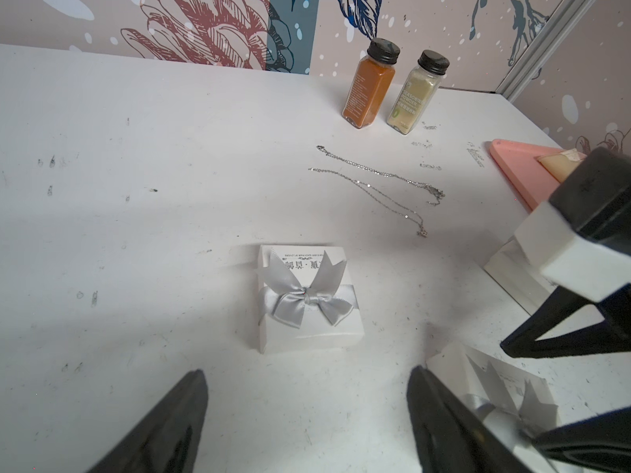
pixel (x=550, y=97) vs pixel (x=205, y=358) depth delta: 18.2 inches
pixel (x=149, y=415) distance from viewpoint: 2.8 inches
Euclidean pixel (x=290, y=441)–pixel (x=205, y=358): 3.1 inches
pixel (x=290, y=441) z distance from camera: 7.1 inches
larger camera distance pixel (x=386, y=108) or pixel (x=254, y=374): Pixel (x=386, y=108)
